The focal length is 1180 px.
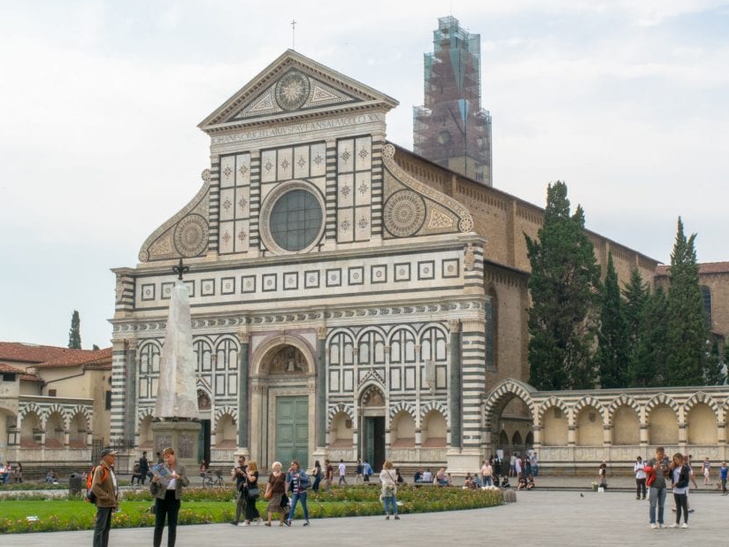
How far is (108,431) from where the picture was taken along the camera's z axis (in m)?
60.6

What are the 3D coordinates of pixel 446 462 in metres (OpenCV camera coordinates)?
(3.06, 7.05, 44.13)

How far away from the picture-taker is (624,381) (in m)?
50.3

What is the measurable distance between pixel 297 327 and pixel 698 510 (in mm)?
23486

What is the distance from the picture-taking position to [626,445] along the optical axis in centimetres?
4406

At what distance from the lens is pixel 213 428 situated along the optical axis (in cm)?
4884

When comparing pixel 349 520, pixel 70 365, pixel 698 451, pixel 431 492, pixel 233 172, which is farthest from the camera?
pixel 70 365

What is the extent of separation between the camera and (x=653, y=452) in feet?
144

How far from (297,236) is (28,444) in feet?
59.1

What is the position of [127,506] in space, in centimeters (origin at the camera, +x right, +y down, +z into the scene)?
(-534, 526, 2685)

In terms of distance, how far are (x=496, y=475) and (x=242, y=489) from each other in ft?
69.8

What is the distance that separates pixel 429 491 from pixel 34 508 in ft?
35.5

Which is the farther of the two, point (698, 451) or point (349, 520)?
point (698, 451)

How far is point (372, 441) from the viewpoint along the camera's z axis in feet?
153

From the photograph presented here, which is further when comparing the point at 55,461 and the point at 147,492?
the point at 55,461

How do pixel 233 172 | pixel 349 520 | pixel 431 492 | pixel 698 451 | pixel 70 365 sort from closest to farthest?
pixel 349 520, pixel 431 492, pixel 698 451, pixel 233 172, pixel 70 365

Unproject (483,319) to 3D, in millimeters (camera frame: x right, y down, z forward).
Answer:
(4450, 1703, 44204)

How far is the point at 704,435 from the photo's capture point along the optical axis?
43623mm

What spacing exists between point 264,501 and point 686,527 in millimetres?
12103

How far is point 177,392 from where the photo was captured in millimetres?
34586

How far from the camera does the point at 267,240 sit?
1937 inches

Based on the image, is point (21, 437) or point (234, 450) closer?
point (234, 450)

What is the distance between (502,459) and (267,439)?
379 inches
